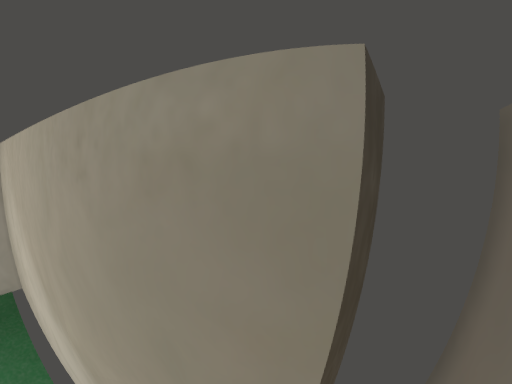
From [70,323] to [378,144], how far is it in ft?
3.939

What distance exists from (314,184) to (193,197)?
0.445ft

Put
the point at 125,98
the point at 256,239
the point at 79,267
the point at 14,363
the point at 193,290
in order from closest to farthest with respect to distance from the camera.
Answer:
the point at 256,239
the point at 193,290
the point at 125,98
the point at 79,267
the point at 14,363

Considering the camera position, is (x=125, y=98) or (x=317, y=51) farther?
(x=125, y=98)

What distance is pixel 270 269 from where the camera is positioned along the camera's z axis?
9.34 inches

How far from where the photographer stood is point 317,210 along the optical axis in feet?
0.676

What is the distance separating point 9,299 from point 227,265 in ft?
14.411

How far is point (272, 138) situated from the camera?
219mm

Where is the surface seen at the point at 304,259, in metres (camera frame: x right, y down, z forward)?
(0.042, 0.058, 0.218)

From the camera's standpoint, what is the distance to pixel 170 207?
30.1cm

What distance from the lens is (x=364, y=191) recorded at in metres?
0.210

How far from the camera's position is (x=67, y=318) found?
80.9 cm

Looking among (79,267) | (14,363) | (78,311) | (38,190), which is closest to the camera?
(79,267)

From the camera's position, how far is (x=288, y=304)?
0.232m

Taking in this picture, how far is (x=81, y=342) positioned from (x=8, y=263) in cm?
349.8

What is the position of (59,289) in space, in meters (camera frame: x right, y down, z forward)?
(-0.762, 0.378, 0.770)

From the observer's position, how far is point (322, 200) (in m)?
0.203

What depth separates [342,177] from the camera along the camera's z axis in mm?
192

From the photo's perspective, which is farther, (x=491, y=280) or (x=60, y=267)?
(x=60, y=267)

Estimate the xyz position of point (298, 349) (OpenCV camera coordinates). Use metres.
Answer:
(0.043, 0.161, 0.232)

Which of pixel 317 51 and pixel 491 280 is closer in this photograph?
pixel 317 51

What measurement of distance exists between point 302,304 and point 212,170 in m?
0.155

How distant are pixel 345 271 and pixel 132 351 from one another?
1.697 ft
